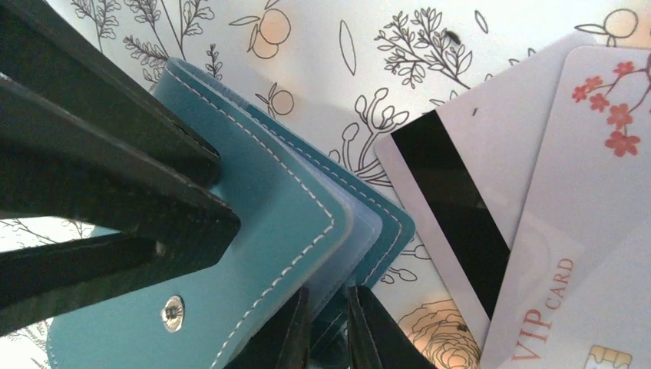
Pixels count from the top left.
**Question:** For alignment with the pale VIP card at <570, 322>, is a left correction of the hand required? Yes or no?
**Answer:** no

